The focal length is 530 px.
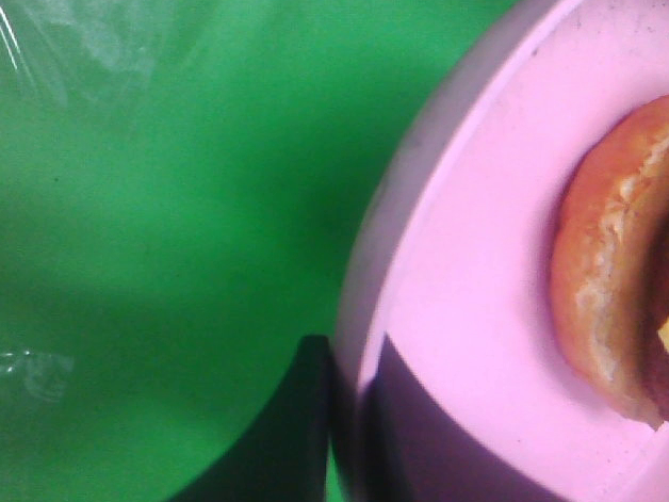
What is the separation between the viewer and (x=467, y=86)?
9.1 centimetres

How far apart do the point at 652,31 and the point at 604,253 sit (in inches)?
2.18

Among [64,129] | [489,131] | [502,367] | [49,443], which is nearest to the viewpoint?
[489,131]

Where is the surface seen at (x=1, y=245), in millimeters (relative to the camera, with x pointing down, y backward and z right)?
(-2, -179, -111)

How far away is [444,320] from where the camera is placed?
133 millimetres

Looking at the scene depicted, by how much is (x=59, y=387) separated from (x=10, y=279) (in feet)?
0.157

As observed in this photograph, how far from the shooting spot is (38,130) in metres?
0.172

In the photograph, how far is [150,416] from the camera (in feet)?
0.754

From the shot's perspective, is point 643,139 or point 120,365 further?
point 120,365

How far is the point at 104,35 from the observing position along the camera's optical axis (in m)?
0.173

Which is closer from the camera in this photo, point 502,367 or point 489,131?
point 489,131

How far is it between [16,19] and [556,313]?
182mm

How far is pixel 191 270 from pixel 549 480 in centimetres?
14.7

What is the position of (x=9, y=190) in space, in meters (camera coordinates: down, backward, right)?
(-0.020, -0.174, -0.106)

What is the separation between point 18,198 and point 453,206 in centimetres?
14.2

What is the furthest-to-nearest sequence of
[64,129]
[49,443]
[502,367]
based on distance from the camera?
[49,443], [64,129], [502,367]

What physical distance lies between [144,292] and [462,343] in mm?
130

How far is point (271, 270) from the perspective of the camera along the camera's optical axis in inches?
9.40

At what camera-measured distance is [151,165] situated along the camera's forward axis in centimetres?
19.5

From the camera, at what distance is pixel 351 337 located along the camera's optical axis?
9.7 centimetres

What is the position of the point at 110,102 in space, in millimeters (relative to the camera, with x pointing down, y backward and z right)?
(-50, -180, -76)

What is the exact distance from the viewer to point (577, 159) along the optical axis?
5.73 inches

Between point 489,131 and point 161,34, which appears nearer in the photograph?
point 489,131
